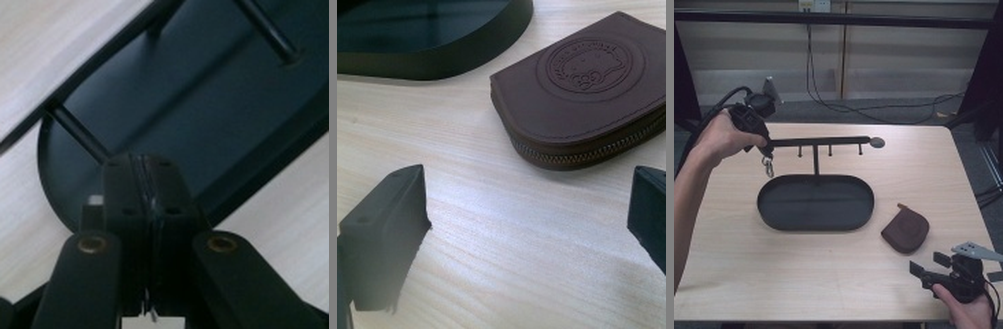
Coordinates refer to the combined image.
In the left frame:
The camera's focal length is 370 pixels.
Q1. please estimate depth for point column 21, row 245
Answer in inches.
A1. I'd say 11.1 inches.

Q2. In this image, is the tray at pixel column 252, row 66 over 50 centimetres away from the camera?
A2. No

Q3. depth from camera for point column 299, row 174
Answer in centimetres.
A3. 32.5 centimetres.

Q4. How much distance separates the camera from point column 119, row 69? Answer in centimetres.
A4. 29.0 centimetres or so.

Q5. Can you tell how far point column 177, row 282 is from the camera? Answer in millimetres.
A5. Point column 177, row 282 sits about 84 millimetres away.

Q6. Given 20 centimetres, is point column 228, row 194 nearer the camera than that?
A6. No

